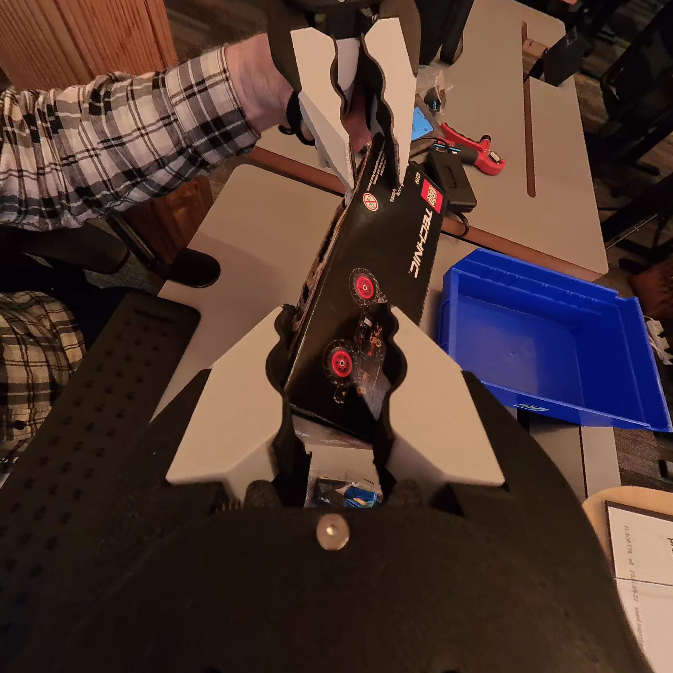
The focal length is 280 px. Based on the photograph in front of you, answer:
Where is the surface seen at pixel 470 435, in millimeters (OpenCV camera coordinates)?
(34, 25, 71)

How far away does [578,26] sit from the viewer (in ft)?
9.72

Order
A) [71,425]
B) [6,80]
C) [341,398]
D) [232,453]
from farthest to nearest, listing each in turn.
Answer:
[6,80] > [71,425] > [341,398] > [232,453]

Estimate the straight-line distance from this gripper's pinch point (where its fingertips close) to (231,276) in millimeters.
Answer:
342

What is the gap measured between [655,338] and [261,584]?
235.5cm

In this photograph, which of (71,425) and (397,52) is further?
(71,425)

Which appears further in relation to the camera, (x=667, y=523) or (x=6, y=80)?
(x=6, y=80)

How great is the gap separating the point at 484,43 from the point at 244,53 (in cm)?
103.9

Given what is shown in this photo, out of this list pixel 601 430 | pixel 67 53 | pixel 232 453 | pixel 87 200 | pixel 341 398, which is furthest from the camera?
pixel 601 430

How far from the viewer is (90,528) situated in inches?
2.09

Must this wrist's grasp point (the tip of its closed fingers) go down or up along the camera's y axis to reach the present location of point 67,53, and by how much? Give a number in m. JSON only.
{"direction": "up", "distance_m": 0.337}

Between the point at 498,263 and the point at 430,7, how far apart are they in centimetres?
63.1

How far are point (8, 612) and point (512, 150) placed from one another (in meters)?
1.08

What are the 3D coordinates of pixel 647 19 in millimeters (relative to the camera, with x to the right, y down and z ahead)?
(3530, -3598, 3204)

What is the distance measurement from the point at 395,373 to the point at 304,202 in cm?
50.5

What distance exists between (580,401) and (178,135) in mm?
669

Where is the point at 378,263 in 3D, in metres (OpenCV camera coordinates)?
(0.023, -0.040, 0.155)

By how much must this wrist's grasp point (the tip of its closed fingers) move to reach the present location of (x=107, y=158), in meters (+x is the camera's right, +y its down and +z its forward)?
(-0.212, -0.150, 0.108)

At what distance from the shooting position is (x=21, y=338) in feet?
1.11

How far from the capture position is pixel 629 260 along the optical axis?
1764mm

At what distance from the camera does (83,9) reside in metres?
0.33

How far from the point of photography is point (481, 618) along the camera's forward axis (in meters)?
0.04

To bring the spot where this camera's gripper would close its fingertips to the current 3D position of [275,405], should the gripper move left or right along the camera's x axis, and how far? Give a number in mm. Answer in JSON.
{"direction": "left", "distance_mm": 18}

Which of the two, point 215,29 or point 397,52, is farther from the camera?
point 215,29

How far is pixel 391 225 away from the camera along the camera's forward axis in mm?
168

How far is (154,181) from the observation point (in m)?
0.29

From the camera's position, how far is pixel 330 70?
172 mm
